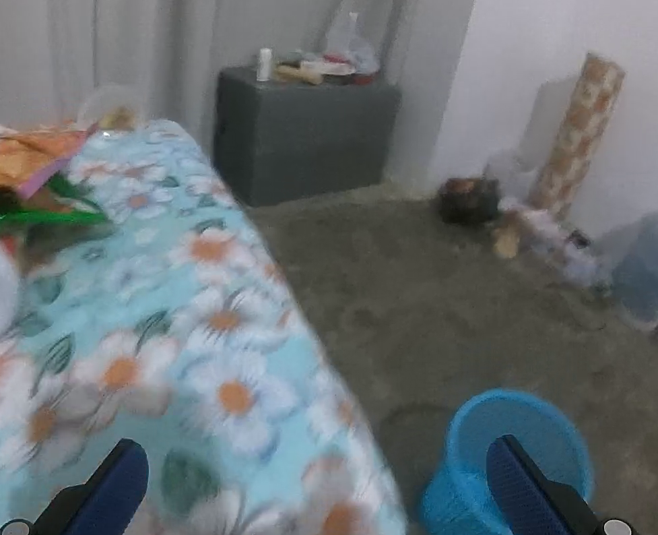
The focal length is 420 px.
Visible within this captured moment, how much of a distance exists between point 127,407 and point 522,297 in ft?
3.911

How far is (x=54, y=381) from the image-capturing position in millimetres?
181

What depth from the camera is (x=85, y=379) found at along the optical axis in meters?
0.187

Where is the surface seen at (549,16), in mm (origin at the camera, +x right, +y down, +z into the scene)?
(878, -1053, 1276)

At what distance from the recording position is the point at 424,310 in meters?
1.028

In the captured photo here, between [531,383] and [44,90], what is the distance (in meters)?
1.455

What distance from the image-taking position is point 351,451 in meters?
0.193

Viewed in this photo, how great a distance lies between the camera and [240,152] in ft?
4.028

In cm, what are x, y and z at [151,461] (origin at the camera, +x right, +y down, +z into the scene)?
(-8.1, 8.6, 16.0)

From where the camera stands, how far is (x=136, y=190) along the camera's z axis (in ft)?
1.151

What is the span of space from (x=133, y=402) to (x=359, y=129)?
1.271m

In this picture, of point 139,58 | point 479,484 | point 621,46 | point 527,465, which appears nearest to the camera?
point 527,465

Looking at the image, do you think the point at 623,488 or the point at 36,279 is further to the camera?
the point at 623,488

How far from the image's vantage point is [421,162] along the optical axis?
149.1cm

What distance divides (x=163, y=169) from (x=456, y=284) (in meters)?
0.927

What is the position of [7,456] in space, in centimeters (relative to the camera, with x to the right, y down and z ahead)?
(-15.5, 8.3, 13.8)

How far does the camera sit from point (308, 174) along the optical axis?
4.340 feet

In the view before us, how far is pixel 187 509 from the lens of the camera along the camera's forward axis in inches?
5.75

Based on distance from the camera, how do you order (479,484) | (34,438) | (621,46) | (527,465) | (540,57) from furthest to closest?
(540,57) > (621,46) > (479,484) > (34,438) > (527,465)

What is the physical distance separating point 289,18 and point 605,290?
1449 millimetres

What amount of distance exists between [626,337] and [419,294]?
76.4cm

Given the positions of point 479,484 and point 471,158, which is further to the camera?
point 471,158

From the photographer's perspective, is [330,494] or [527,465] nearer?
[527,465]
